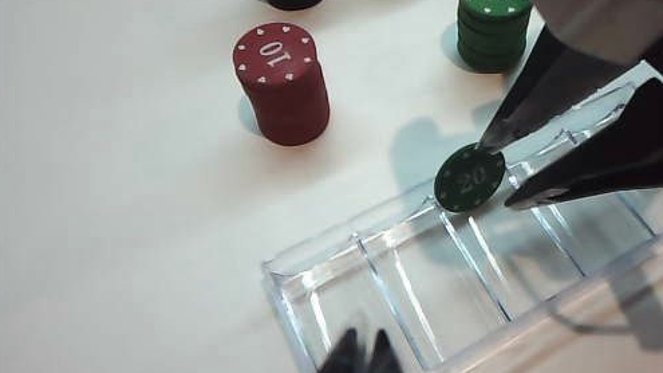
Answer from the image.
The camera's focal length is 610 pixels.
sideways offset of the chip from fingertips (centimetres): right by 3.0
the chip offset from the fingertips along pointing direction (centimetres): 17.0
